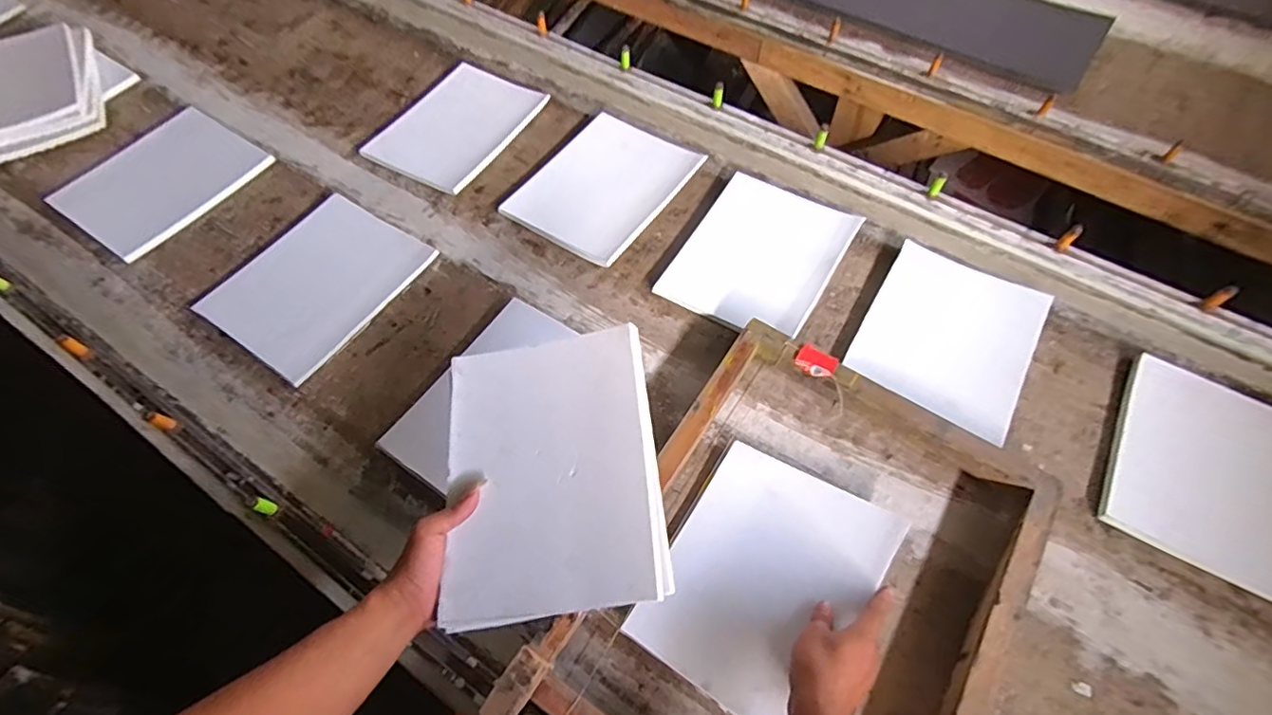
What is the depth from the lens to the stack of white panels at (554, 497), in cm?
58.0
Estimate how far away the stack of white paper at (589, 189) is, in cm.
95.2
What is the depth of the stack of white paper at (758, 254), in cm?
89.0
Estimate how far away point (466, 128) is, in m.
1.022
